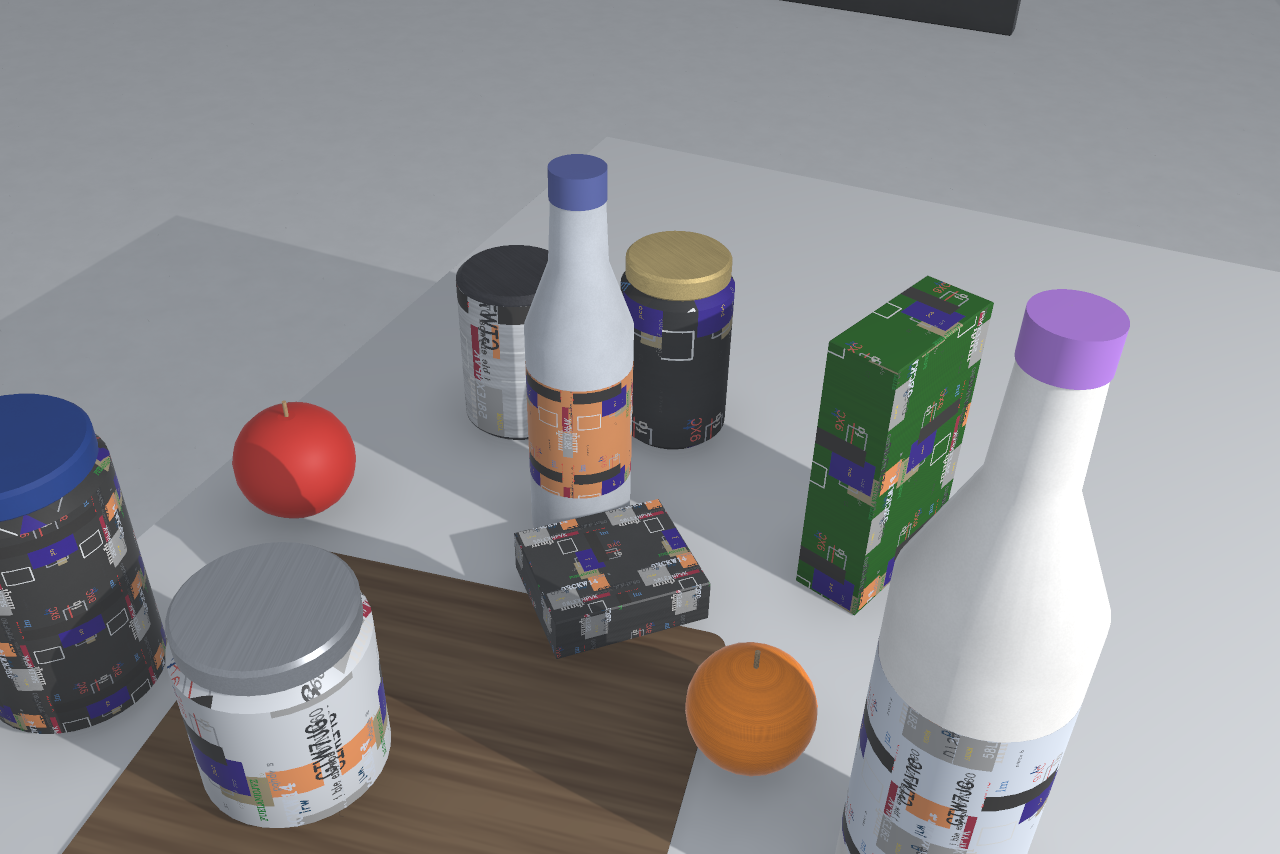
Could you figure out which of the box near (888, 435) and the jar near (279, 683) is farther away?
The box
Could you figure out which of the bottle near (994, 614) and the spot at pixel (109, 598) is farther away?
The spot at pixel (109, 598)
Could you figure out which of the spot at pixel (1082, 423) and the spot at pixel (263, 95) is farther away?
The spot at pixel (263, 95)
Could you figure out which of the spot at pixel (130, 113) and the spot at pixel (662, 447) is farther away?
The spot at pixel (130, 113)
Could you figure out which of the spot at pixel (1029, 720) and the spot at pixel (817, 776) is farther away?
The spot at pixel (817, 776)
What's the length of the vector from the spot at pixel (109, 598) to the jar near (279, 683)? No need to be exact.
5 in
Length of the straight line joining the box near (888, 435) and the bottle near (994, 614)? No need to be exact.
8 in
